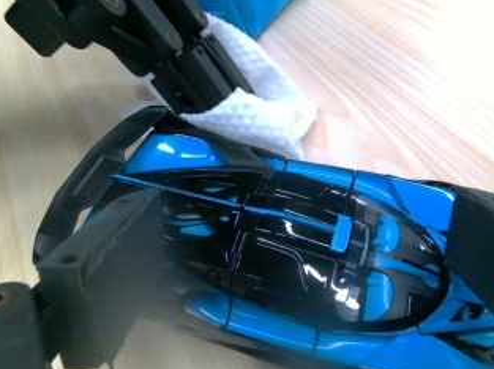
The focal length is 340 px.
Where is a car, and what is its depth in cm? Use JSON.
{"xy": [306, 275], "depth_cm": 9.1}
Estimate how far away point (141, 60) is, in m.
0.114
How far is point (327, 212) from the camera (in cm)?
9.8
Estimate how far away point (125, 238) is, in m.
0.068
